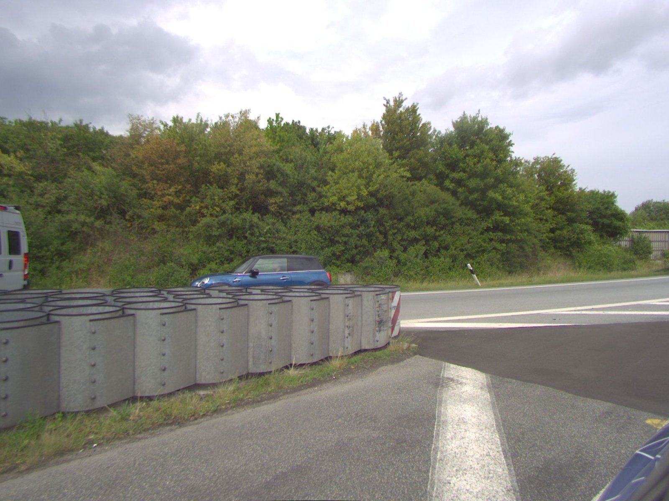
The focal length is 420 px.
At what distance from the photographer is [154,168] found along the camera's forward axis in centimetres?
1912

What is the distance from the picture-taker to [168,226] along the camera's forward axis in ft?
63.7

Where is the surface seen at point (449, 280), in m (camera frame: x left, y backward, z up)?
(-4.97, -18.20, -1.26)

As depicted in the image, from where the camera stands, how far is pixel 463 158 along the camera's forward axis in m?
24.3

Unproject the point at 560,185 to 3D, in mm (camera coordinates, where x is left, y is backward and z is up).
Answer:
(-15791, -29763, 4404)

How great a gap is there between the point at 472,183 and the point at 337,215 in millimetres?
8383

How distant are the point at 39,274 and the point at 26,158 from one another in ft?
22.7

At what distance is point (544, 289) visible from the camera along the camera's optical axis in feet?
51.1

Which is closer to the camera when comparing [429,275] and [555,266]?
[429,275]

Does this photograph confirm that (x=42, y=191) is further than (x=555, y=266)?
No

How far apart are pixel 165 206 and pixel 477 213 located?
16.4 m

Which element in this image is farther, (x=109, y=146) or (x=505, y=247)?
(x=505, y=247)

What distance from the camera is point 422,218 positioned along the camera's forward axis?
68.8ft

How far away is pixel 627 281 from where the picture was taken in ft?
62.5

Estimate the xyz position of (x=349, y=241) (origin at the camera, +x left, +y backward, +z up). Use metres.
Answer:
(-0.71, -19.96, 0.42)

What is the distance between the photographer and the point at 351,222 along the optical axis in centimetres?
2020

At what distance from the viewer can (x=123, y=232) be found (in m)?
17.7

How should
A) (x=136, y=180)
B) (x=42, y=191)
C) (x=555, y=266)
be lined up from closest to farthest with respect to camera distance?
(x=42, y=191), (x=136, y=180), (x=555, y=266)

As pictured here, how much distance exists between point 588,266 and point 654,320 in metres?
20.6

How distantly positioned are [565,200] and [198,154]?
81.2 feet

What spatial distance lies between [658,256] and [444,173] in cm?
2479

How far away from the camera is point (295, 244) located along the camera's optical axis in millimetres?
19256

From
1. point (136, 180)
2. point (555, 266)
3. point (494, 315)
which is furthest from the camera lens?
point (555, 266)
